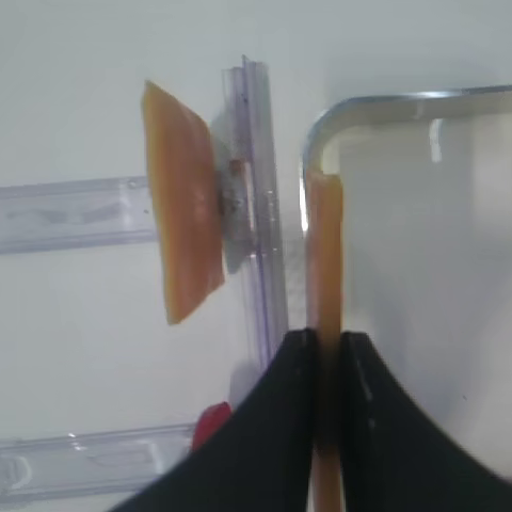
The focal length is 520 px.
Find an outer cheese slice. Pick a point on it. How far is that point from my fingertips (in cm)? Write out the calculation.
Where the fingertips would meet: at (328, 352), depth ≈ 12.1 cm
Outer cheese slice: at (181, 178), depth ≈ 19.5 cm
Ahead = object depth - fingertip depth = 19.5 - 12.1 = 7.4 cm
Right of the fingertips ≈ -5.4 cm
Down from the fingertips ≈ -4.8 cm
Distance = √(ahead² + right² + down²) = √(7.4² + (-5.4)² + (-4.8)²) = 10.3 cm
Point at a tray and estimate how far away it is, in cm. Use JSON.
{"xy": [505, 207], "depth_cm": 27.4}
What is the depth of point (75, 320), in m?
0.277
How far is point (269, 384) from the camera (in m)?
0.091
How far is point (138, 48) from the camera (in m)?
0.261
